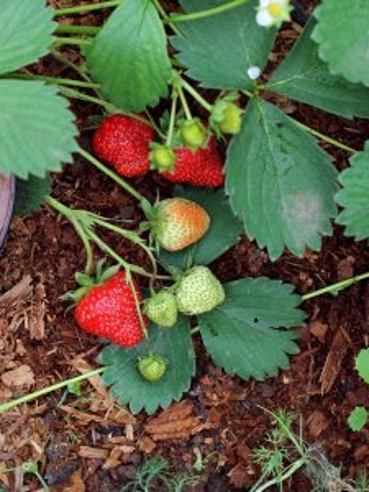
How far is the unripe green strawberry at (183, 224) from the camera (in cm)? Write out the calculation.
Edge pixels: (150, 224), (210, 224)
Actual span ≈ 3.1 cm
Span in pixels = 210 - 150 = 60 px
Focal length ≈ 970 px
Distance = focal length × actual span / span in pixels = 970 × 3.1 / 60 = 50.1 cm
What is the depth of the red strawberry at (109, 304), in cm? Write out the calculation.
Edge pixels: (121, 269), (121, 347)
Actual span ≈ 3.9 cm
Span in pixels = 347 - 269 = 78 px
Distance = focal length × actual span / span in pixels = 970 × 3.9 / 78 = 48.5 cm
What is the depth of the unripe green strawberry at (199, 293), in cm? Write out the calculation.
Edge pixels: (174, 290), (224, 290)
Actual span ≈ 2.6 cm
Span in pixels = 224 - 174 = 50 px
Distance = focal length × actual span / span in pixels = 970 × 2.6 / 50 = 50.4 cm
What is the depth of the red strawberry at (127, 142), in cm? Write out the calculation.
Edge pixels: (92, 137), (155, 137)
Actual span ≈ 3.3 cm
Span in pixels = 155 - 92 = 63 px
Distance = focal length × actual span / span in pixels = 970 × 3.3 / 63 = 50.8 cm
